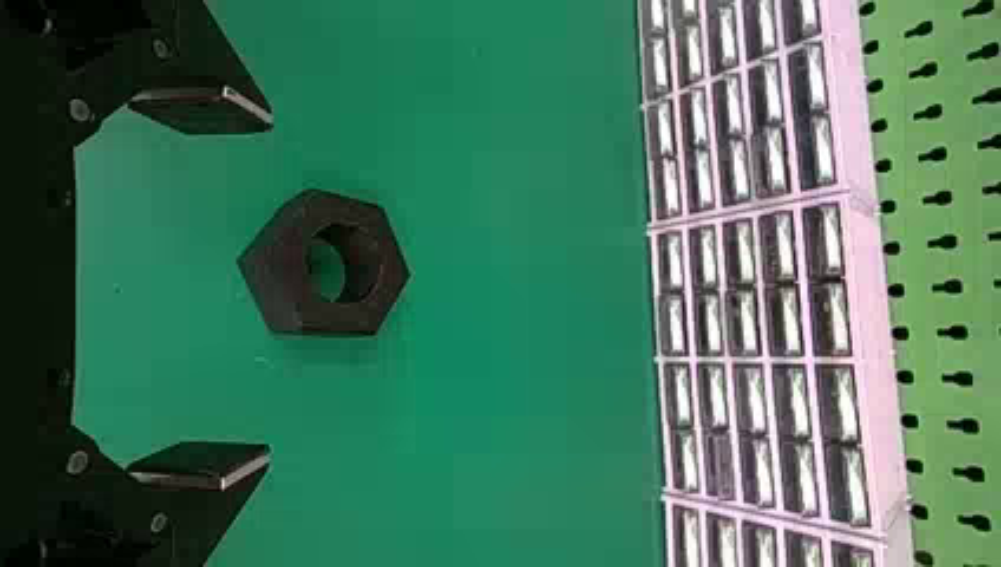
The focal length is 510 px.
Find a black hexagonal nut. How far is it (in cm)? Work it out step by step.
Pixel: (322, 216)
Endpoints: (257, 304), (392, 236)
Size in the image = √((392 − 257)² + (304 − 236)²) = 151 px
Physical size ≈ 9.3 cm
Distance from the camera = focal length × physical size / size in the image = 510 × 9.3 / 151 = 31.4 cm
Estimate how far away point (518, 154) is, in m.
0.503
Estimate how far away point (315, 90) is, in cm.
36.2
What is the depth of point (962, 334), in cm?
55.2
